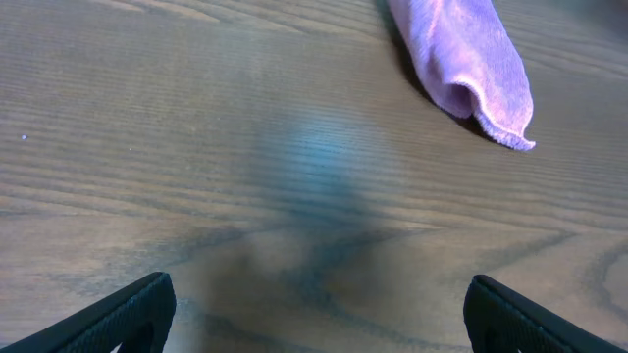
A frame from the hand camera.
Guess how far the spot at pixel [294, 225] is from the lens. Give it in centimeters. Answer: Close to 20.6 centimeters.
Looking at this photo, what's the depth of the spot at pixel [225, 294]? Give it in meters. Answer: 0.180 meters from the camera.
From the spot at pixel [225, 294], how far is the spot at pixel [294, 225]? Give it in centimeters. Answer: About 5.8 centimeters apart.
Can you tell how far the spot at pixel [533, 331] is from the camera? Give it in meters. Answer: 0.066 meters from the camera.
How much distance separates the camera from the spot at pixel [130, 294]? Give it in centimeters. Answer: Close to 7.6 centimeters.
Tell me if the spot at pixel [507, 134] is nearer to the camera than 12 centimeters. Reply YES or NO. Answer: NO
